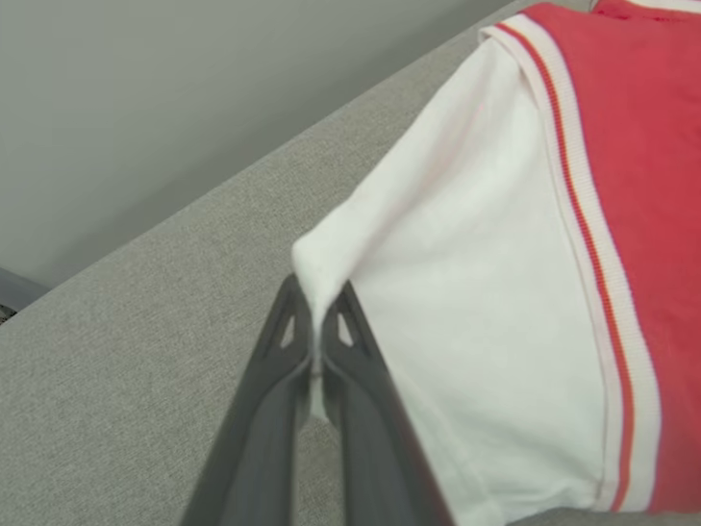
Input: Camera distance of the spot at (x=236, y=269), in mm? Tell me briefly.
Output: The spot at (x=236, y=269) appears at a camera distance of 255 mm.
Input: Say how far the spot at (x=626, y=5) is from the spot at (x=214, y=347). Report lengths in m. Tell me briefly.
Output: The spot at (x=626, y=5) and the spot at (x=214, y=347) are 0.233 m apart.
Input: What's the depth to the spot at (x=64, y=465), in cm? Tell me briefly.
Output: Measured from the camera, the spot at (x=64, y=465) is 22.3 cm away.
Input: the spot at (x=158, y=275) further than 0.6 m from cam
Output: Nope.
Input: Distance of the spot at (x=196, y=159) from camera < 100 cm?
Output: Yep.
